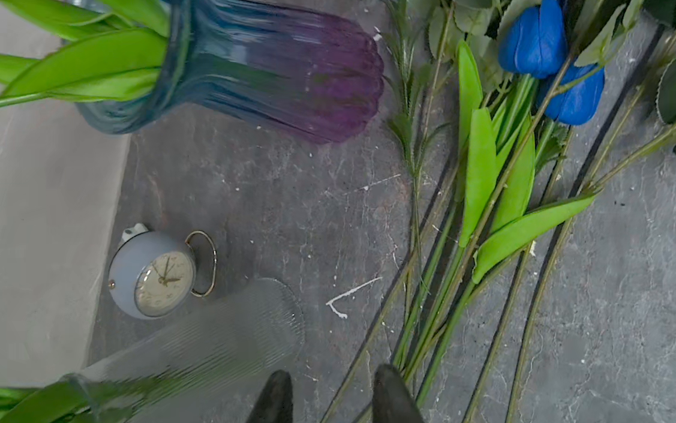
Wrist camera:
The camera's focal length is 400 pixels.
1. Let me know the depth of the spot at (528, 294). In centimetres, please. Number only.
31.2
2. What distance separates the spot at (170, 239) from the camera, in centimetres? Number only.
46.2
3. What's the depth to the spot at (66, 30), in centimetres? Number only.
20.6
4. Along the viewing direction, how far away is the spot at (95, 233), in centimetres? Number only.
62.6
